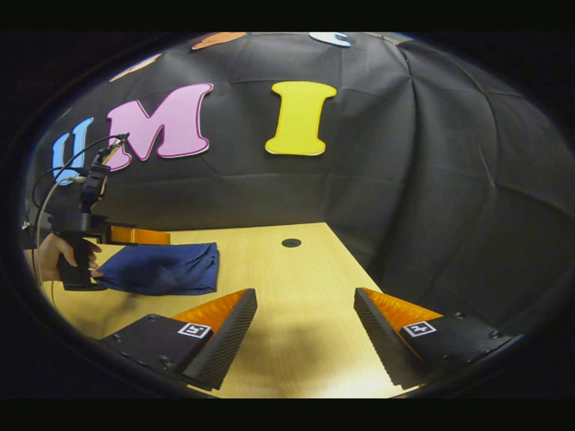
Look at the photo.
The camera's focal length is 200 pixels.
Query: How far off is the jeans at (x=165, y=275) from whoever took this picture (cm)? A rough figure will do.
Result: Its depth is about 37 centimetres.
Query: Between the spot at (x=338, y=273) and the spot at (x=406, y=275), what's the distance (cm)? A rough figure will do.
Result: That's roughly 35 centimetres.
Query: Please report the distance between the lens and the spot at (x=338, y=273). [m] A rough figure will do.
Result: Around 0.41 metres.
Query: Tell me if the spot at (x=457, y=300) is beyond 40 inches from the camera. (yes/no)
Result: no
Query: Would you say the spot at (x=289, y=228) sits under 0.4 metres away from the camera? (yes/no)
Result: no
